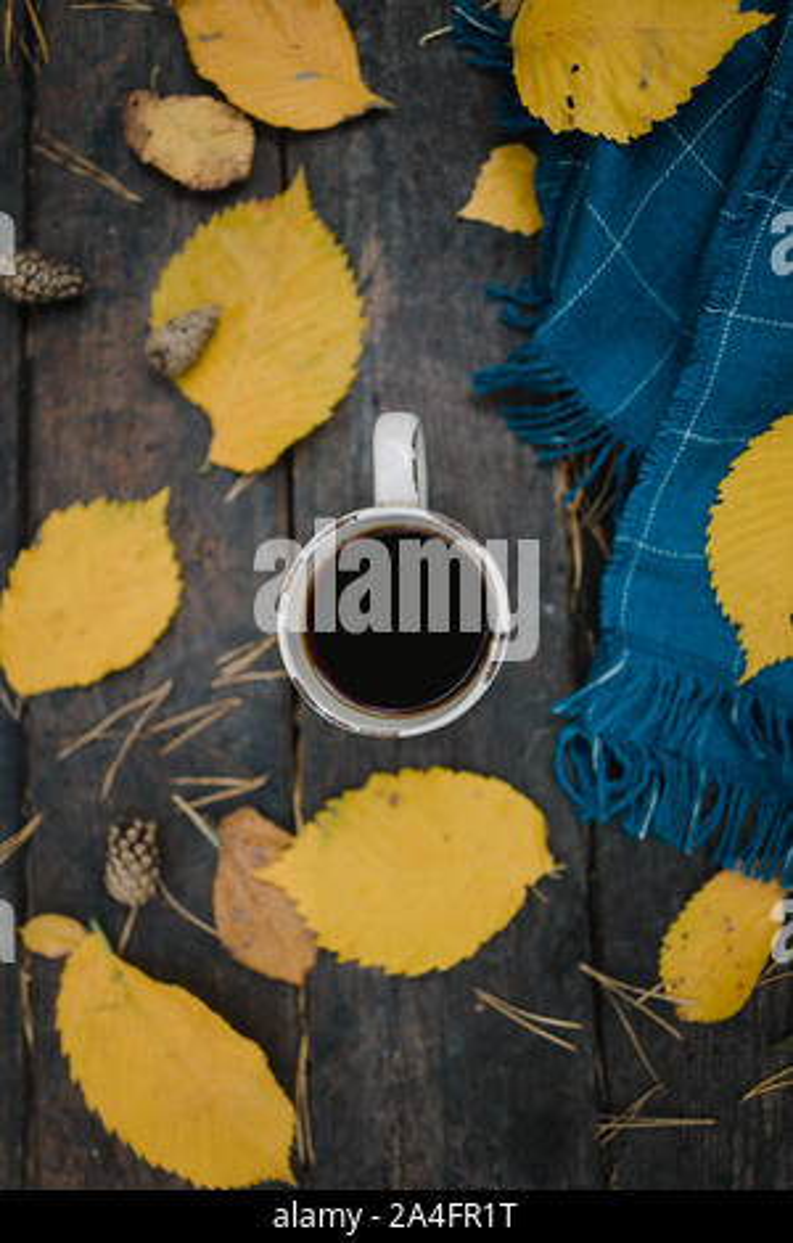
Q: Before I do anything, I need to know how wide the white enamel mug at column 371, row 522 is. (Unit: centimetres)
A: About 7.9 cm
Q: I need the width of the small pine cone at column 133, row 863. (Unit: centimetres)
A: About 1.9 cm
Q: how long is the pine needle at column 305, row 1088 actually, not in the image
(Unit: centimetres)
A: About 6.8 cm
